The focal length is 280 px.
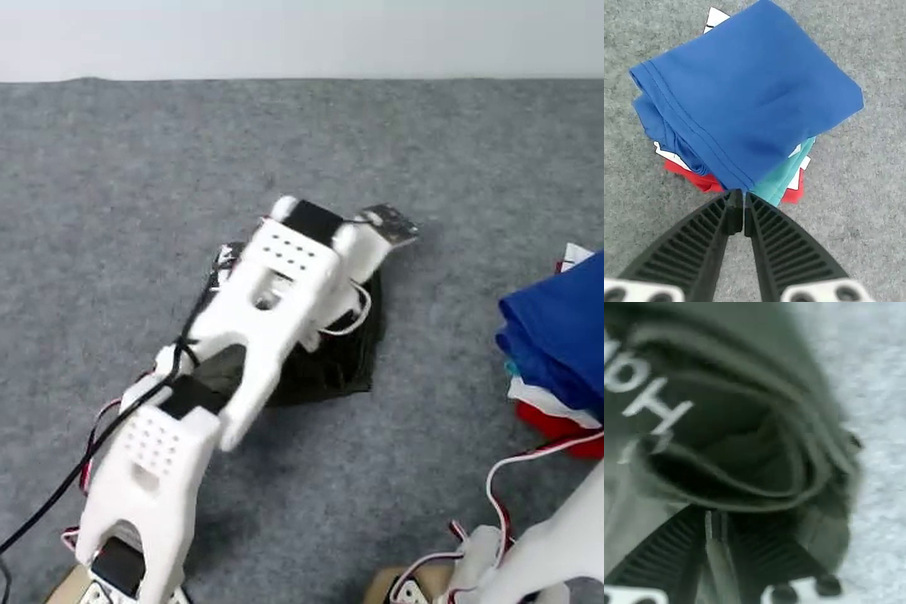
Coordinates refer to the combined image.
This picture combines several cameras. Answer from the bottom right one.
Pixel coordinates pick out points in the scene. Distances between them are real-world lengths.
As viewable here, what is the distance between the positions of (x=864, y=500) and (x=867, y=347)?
84 millimetres

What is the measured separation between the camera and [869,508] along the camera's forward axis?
170mm

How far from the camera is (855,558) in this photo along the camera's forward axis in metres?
0.189

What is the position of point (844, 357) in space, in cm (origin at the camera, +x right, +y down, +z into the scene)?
(3.9, -4.2, 12.8)

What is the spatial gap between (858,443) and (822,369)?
0.146 feet

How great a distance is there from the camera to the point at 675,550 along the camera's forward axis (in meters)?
0.094

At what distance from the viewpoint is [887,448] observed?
5.97 inches

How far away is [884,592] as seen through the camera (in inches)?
8.17

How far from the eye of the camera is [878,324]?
0.402 feet

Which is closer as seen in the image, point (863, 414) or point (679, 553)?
point (679, 553)

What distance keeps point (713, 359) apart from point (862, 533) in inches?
5.40

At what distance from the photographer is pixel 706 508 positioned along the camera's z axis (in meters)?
0.119

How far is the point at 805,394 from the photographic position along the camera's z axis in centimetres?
11.6

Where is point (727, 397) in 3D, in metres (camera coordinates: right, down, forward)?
(-0.012, -0.023, 0.117)

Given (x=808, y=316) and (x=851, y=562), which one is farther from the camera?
(x=851, y=562)

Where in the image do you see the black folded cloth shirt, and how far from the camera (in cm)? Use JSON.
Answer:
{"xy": [744, 428], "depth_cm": 12.4}

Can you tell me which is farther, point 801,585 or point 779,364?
point 779,364
